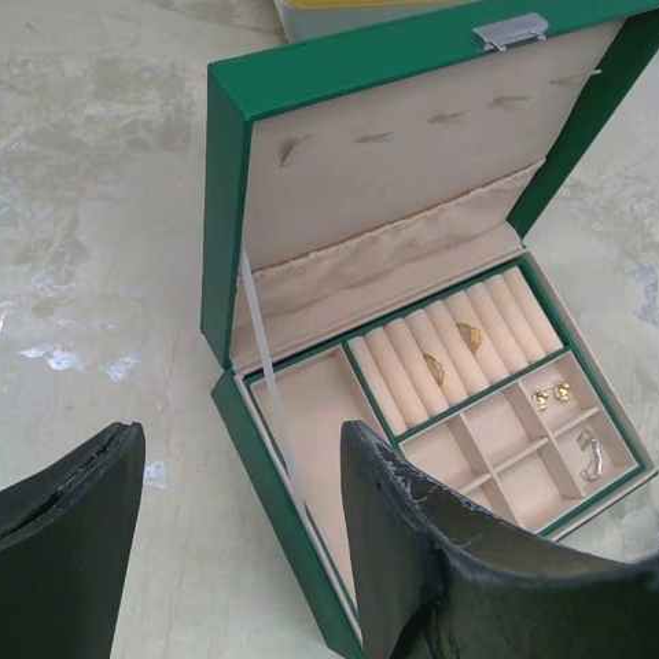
closer to fingertips, the box lid located at column 401, row 131 vs the charm located at column 470, row 332 ... box lid
